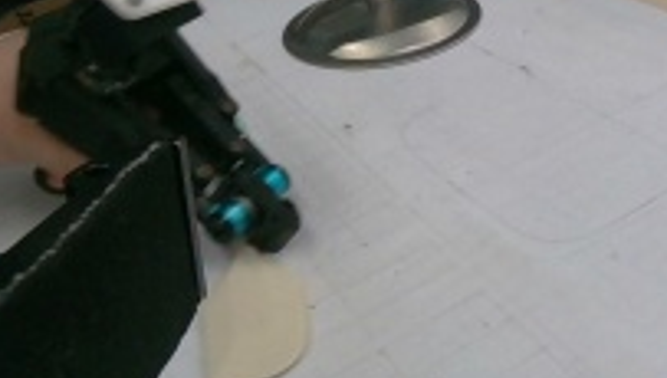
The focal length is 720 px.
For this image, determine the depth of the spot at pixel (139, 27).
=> 11.6 inches
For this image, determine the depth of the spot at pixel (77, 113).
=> 12.3 inches
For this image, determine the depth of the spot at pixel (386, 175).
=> 14.6 inches
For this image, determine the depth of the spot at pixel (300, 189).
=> 14.8 inches
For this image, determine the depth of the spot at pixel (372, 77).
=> 18.2 inches
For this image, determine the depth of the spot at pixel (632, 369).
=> 9.6 inches
